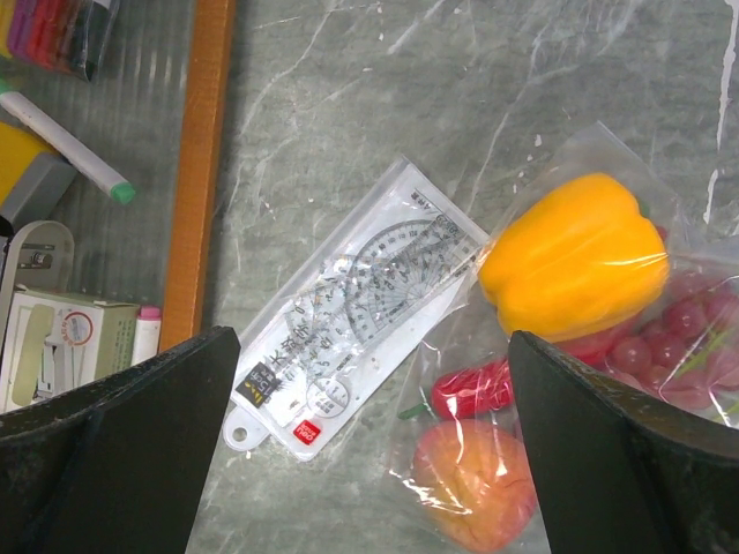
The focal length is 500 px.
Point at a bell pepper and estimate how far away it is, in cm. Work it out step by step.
Location: (574, 270)
Endpoints: (494, 304), (651, 223)
Span in pixels = sqrt((651 - 494)**2 + (304 - 223)**2) = 177 px
Actual span ~ 7.7 cm
Distance from the camera = focal length * actual span / span in pixels = 500 * 7.7 / 177 = 21.8 cm
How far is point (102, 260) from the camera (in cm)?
30.0
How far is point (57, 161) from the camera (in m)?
0.28
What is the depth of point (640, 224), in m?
0.22
